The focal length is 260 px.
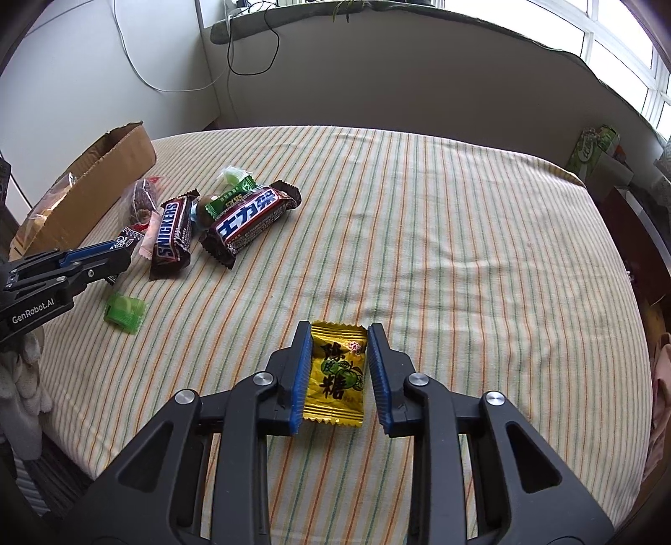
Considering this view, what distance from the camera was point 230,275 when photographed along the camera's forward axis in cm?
16.3

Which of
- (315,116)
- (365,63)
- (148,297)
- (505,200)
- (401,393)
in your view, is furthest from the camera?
(315,116)

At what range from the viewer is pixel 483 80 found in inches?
16.92

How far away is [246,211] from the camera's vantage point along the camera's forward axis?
170 millimetres

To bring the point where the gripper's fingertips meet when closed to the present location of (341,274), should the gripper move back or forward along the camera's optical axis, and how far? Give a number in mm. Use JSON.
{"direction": "forward", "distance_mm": 30}

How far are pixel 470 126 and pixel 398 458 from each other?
71.2 cm

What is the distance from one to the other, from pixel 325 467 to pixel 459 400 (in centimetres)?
7.3

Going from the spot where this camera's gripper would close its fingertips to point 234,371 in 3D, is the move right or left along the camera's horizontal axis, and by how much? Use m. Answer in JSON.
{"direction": "left", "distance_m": 0.056}

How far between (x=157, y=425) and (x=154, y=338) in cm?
10.8

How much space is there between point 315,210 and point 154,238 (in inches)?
5.24

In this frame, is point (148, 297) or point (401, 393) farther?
point (148, 297)

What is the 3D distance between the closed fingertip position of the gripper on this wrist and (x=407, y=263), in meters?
0.067

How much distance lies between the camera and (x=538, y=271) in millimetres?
150

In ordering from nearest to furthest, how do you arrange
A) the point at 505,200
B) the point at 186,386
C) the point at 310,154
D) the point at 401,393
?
1. the point at 401,393
2. the point at 186,386
3. the point at 505,200
4. the point at 310,154

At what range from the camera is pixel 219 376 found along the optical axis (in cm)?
12.1

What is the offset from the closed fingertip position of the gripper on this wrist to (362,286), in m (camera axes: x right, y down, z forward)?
(0.014, -0.023, 0.024)

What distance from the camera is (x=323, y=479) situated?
9.0cm

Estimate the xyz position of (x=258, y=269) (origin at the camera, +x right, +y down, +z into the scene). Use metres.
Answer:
(-0.051, 0.003, 0.164)

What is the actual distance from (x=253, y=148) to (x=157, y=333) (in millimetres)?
216

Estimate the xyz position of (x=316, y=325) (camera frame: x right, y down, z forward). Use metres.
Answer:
(-0.010, 0.029, 0.122)

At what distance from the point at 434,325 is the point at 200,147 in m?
0.328

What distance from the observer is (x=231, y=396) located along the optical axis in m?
0.067

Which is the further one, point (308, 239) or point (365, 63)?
point (365, 63)

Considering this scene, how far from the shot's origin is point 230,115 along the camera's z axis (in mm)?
652

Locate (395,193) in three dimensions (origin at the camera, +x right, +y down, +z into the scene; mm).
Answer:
(48, -58, 202)

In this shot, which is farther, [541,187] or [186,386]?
[541,187]

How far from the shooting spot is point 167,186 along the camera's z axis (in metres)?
0.232
